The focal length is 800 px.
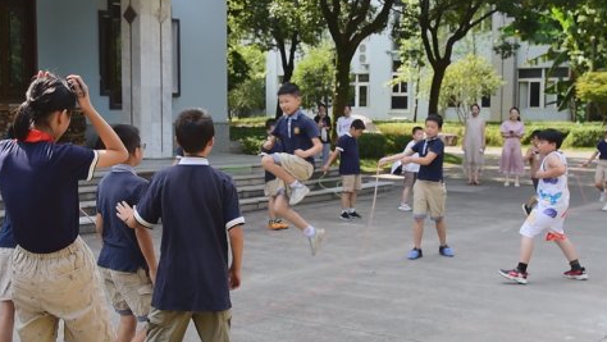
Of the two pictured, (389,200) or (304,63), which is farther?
(304,63)

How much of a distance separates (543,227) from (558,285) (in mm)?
573

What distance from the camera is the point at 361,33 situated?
2118 cm

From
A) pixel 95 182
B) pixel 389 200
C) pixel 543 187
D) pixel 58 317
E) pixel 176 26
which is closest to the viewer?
pixel 58 317

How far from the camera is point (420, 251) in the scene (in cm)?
923

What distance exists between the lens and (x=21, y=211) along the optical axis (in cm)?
365

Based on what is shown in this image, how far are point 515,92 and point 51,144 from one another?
136 feet

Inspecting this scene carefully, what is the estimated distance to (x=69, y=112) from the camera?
385 centimetres

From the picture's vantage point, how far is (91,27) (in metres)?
16.4

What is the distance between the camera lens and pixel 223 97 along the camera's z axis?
62.4 ft

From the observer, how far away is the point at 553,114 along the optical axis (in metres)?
42.0

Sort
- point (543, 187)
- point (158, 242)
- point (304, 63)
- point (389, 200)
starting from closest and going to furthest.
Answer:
point (543, 187), point (158, 242), point (389, 200), point (304, 63)

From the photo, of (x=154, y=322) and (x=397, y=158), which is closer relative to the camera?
(x=154, y=322)

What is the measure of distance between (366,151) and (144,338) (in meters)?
19.5

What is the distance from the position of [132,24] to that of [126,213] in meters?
10.6

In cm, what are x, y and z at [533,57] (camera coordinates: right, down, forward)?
(1221, -605, 4286)

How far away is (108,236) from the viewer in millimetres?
4644

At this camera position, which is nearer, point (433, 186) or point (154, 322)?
point (154, 322)

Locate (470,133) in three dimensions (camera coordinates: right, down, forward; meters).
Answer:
(3.56, -0.79, 17.15)

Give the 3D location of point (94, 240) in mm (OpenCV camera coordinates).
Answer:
(-2717, 898, 10408)

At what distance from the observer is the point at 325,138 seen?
58.3 feet

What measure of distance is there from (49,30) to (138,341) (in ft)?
41.1

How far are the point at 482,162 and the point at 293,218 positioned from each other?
10.3 meters
